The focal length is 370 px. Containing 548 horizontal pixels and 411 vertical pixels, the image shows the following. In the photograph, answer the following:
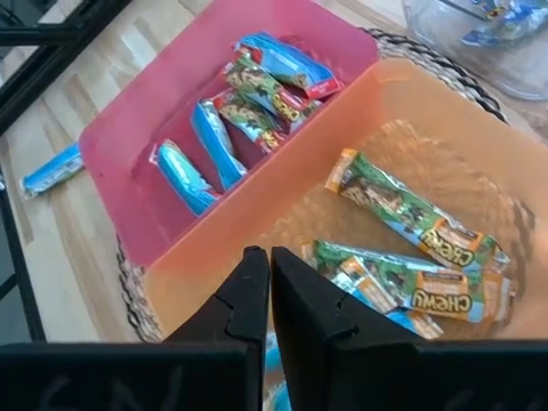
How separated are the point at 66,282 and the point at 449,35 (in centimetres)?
46.1

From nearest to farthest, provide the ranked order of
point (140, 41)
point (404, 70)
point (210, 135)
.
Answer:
1. point (404, 70)
2. point (210, 135)
3. point (140, 41)

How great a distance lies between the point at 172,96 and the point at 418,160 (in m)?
0.266

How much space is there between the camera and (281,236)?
32.6cm

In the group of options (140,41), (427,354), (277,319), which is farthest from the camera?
(140,41)

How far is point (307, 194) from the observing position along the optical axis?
0.327 metres

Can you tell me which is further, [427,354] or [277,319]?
[277,319]

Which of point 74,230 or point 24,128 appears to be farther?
point 24,128

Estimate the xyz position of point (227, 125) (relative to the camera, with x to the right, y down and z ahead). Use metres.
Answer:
(-0.048, -0.082, 0.377)

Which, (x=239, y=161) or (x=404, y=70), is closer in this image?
(x=404, y=70)

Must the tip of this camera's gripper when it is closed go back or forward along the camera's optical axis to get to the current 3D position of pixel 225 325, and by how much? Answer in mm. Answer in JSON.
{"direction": "back", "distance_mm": 48}

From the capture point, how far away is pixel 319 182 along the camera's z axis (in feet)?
1.070

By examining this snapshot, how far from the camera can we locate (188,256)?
0.295 m

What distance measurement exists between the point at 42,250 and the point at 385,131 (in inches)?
16.49

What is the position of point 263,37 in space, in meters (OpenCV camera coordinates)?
(-0.012, -0.169, 0.372)

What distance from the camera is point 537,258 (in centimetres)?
25.7

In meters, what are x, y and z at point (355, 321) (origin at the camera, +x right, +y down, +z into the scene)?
(0.014, 0.020, 0.066)

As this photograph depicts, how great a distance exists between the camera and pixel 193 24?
1.191 ft

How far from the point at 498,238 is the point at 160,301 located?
24.5 centimetres

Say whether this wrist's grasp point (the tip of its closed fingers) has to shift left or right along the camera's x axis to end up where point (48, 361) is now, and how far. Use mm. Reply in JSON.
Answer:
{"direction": "left", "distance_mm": 21}

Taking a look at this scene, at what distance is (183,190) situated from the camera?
13.76 inches

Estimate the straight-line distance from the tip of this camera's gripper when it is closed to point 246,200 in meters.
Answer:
0.181

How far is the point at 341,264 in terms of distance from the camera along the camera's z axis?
0.268 meters

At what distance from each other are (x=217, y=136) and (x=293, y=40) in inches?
5.45

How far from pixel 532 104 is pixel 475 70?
0.164ft

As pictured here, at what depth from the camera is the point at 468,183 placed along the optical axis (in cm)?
28.7

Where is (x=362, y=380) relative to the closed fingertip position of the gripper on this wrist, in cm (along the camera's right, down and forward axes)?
(1.1, 0.6, -5.9)
